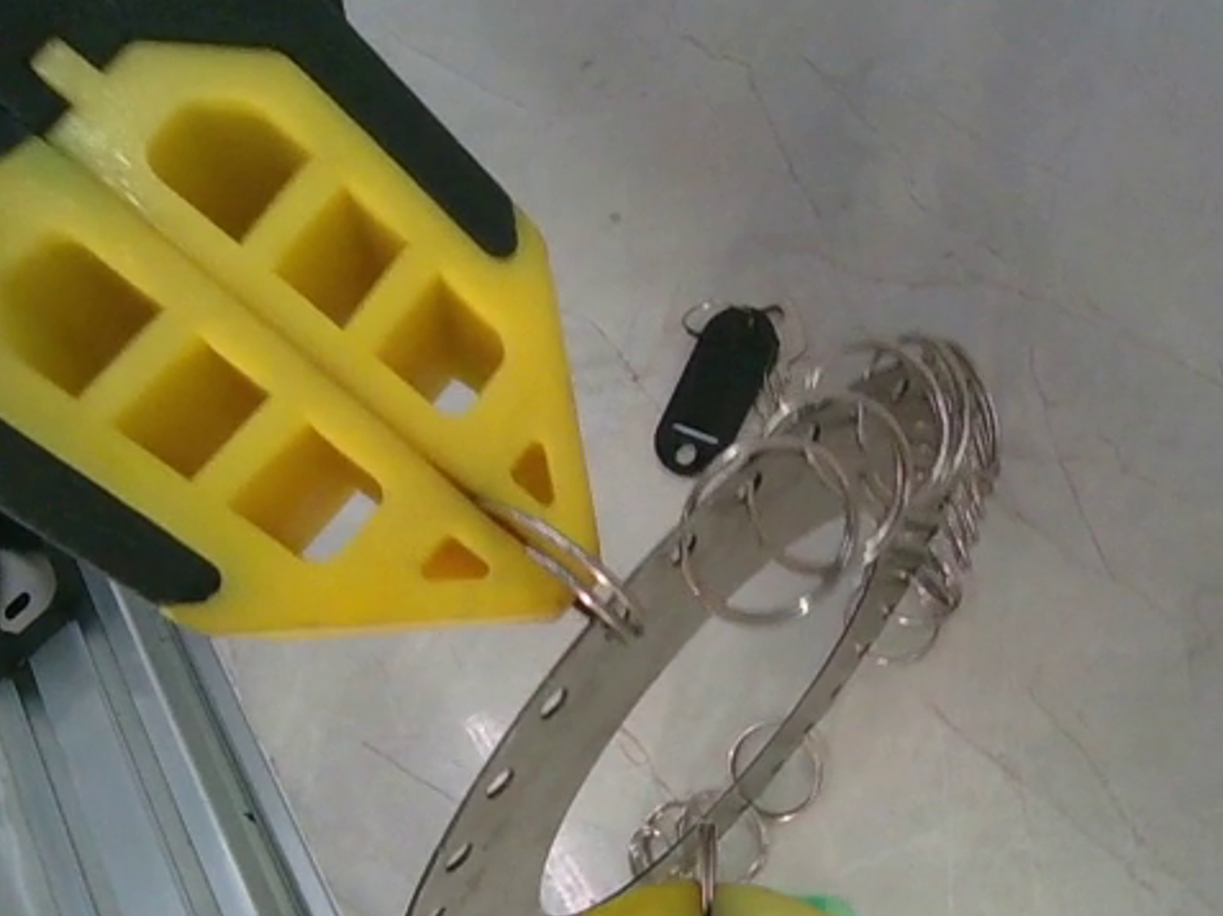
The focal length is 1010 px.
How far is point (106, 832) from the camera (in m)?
0.30
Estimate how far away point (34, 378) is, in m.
0.08
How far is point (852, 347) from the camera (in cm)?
26.0
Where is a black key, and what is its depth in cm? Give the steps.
Position in the image: (714, 381)
Opposite edges: (674, 472), (754, 312)
Span in the image = sqrt((754 - 674)^2 + (472 - 312)^2) = 179 px
Real span: about 4.8 cm
Depth = focal length * real span / span in the image = 1010 * 4.8 / 179 = 27.1 cm
